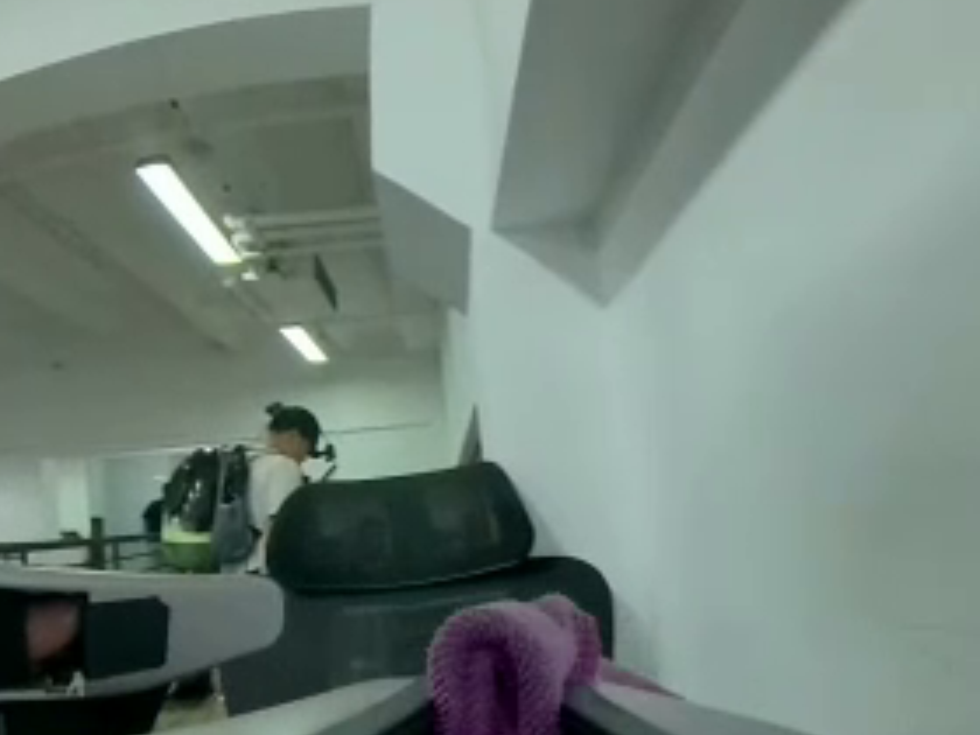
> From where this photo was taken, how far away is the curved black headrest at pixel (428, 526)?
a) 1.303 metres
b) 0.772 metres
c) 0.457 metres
b)
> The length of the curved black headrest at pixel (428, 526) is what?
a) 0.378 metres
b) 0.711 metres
a)
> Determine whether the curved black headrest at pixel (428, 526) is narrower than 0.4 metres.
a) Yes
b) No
a)
